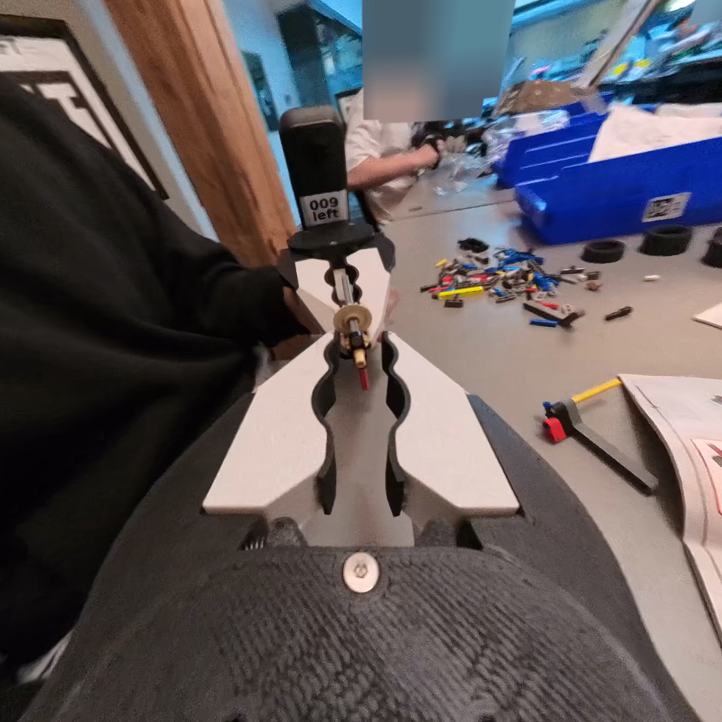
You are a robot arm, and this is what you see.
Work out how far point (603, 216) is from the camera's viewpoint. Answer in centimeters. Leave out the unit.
41.4
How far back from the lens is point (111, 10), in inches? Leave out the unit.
24.0
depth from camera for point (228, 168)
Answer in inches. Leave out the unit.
29.2
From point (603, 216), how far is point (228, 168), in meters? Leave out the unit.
0.784
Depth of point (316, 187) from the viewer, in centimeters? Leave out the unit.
24.1
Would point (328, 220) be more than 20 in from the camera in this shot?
no
